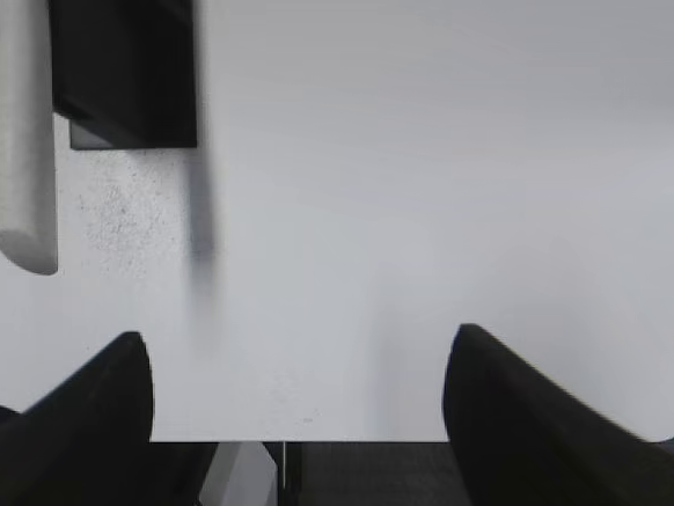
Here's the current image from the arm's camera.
### To point my fingers straight at the white knife handle, up or down in my image?
up

### If the gripper were to line up with the white knife handle, would it shift left or right?
left

### how far till the fingertips are even with the white knife handle
(in centimeters) A rough figure will do.
11 centimeters

